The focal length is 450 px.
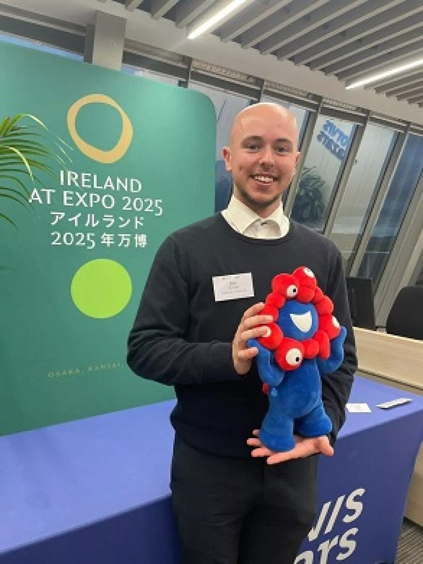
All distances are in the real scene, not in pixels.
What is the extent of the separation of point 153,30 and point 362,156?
3994 mm

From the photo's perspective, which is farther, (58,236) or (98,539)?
(58,236)

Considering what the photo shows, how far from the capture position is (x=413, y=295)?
344cm

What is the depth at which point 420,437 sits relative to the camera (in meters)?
2.03

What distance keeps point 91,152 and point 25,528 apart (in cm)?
156

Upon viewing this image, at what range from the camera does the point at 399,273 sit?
827cm

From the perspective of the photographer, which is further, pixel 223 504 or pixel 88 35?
pixel 88 35

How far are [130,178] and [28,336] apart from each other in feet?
2.91

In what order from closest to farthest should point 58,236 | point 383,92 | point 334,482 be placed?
point 334,482, point 58,236, point 383,92

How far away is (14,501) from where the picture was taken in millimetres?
1250

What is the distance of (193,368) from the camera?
3.05 feet

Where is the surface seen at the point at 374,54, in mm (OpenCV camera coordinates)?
(1712, -2379, 4711)

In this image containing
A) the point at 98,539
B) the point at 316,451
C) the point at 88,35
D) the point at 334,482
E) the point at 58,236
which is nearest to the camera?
the point at 316,451

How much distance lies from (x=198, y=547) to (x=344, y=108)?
6197mm

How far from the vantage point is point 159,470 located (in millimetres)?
1444

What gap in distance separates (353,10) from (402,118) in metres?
3.16

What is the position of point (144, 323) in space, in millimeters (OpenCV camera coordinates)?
(-153, 95, 1020)

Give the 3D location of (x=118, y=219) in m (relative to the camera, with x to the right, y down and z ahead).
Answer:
(-0.45, -0.31, 2.19)

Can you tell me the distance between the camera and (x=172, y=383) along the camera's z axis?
0.98 m

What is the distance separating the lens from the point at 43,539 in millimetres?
1077

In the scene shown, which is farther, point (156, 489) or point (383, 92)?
point (383, 92)

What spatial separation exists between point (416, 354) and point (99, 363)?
1724 millimetres

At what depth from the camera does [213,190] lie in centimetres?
253
